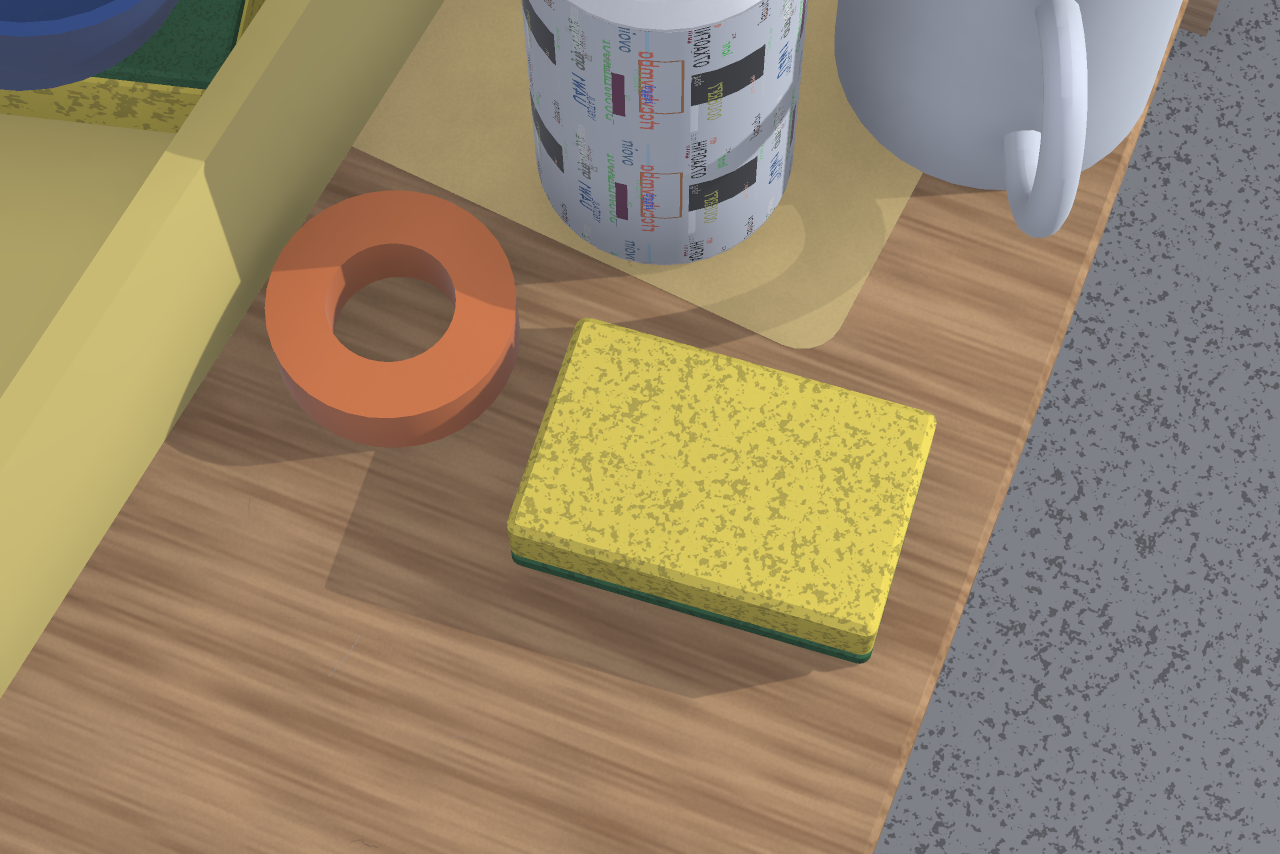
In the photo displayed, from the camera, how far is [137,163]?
2.213 feet

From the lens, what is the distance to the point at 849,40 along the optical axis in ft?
2.170

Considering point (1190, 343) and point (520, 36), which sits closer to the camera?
point (520, 36)

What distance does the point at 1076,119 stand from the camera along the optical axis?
0.583 m

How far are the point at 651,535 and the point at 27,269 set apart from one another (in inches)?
7.00

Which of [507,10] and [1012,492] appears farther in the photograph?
[1012,492]

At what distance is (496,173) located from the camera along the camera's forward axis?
2.217ft

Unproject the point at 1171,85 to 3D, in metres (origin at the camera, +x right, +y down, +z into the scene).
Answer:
(0.329, -0.211, 1.622)

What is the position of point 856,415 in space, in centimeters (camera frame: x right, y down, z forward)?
(5.1, -0.3, 62.3)

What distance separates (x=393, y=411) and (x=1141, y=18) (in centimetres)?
19.9

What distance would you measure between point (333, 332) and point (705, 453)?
104 millimetres

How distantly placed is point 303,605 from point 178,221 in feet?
0.328

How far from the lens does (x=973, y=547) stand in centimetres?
63.6

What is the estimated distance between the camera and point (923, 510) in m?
0.640

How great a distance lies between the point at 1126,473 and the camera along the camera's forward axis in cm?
152.5

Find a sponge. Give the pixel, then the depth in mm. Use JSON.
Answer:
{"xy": [721, 489], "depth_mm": 616}

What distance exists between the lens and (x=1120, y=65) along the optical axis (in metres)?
0.627
